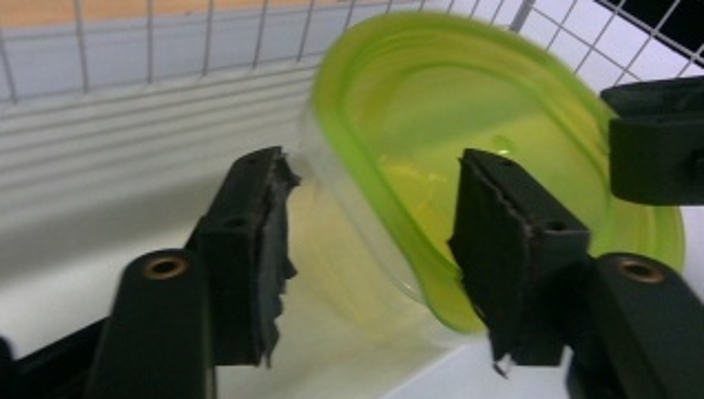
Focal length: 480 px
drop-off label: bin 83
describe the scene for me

A clear plastic container with a bright green lid sits tilted on a white surface, partly behind a black gripper's jaws. The jaws have dark, ragged-edged pads. A wire grid runs along the back.

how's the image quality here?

It's a bit soft and grainy, but the main shapes are still easy to make out.

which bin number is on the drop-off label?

bin 83

Need to know the nearer one: the tub at pixel column 457, row 96 or the point at column 145, row 60.

The tub at pixel column 457, row 96.

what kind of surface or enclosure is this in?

It's a smooth white surface bordered by a wire grid.

Can you measure the tub at pixel column 457, row 96 to the point at column 102, row 185?

129 millimeters.

